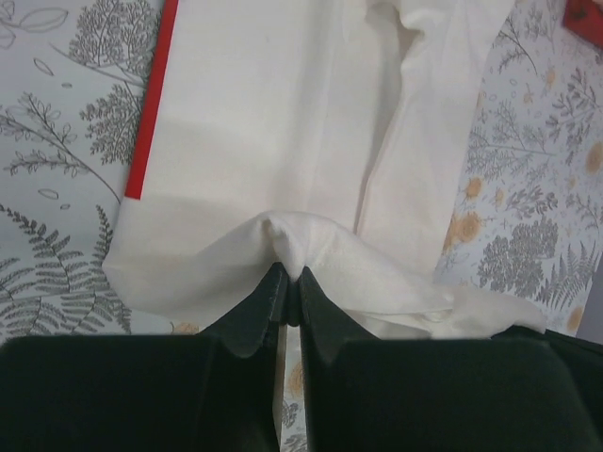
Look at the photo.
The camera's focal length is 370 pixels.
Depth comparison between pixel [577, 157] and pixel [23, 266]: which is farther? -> Pixel [577, 157].
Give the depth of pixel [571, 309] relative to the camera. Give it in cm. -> The depth is 52.1 centimeters.
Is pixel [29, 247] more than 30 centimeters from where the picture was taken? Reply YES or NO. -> NO
